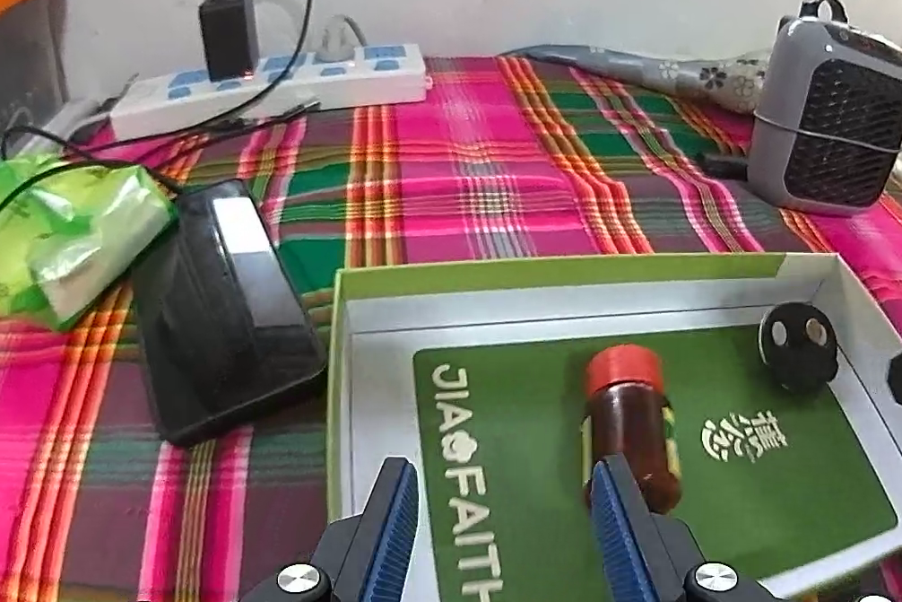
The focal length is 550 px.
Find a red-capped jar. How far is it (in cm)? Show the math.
Pixel: (628, 414)
Endpoints: (585, 435), (673, 425)
Apparent size = √((673 − 585)² + (435 − 425)²) = 89 px
True size ≈ 2.9 cm
Depth = focal length × true size / apparent size = 550 × 2.9 / 89 = 17.9 cm
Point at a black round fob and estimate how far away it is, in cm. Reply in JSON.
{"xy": [798, 336], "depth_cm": 22.1}
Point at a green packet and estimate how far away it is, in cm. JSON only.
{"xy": [61, 243], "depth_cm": 19.0}
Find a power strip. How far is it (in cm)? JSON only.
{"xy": [390, 73], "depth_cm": 37.5}
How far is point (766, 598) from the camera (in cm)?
7.0
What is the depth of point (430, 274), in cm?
21.1
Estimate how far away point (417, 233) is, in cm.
27.7
